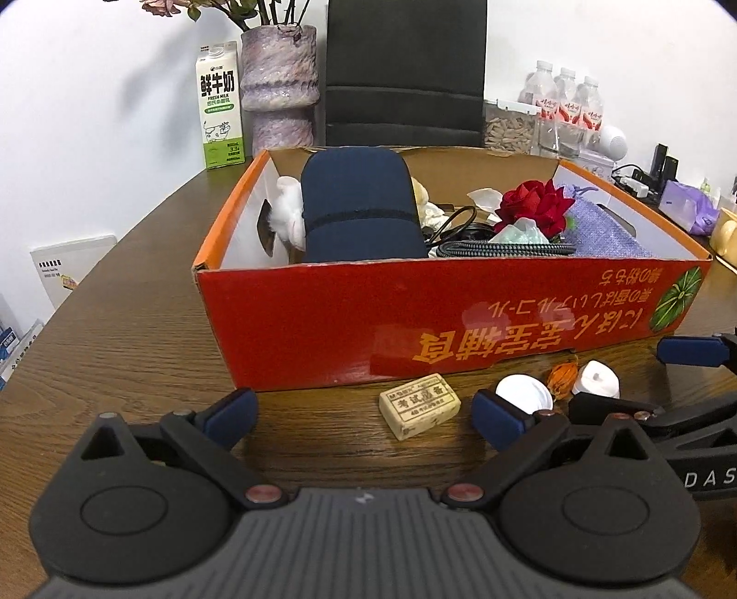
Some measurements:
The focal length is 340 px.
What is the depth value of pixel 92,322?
roughly 203 mm
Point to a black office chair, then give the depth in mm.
406,74, 449 mm
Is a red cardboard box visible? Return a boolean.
true
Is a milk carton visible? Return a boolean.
true
